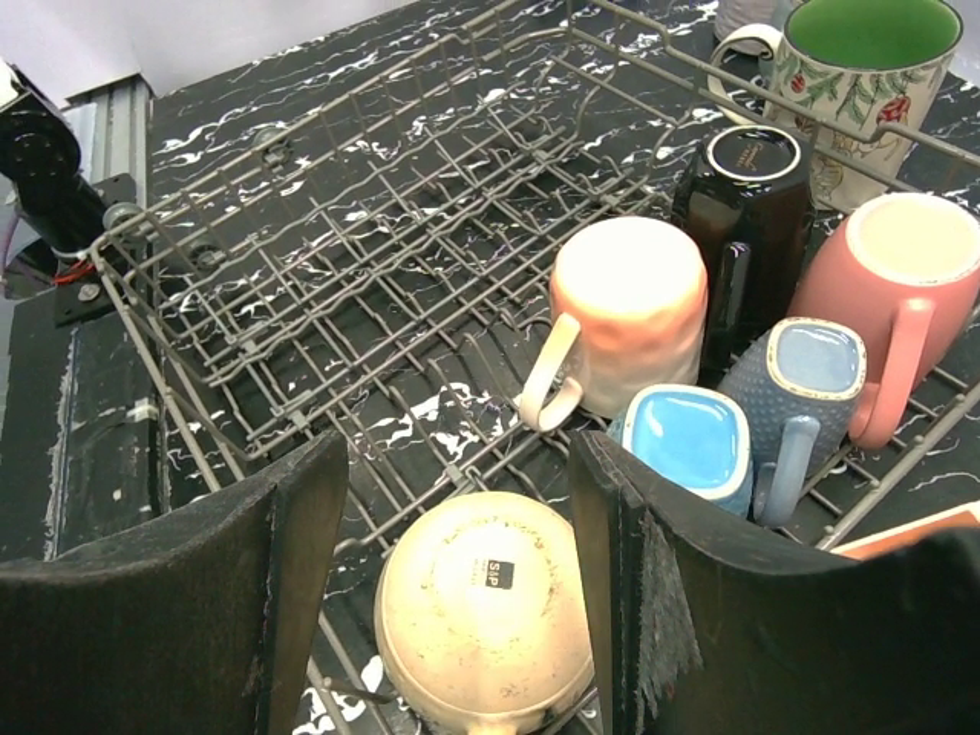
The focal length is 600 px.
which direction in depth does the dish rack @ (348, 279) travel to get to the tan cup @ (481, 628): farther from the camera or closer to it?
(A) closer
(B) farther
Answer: (A) closer
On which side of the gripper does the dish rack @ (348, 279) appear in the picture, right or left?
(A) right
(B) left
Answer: (B) left
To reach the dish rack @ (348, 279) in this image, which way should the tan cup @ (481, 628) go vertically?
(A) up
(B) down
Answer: (A) up
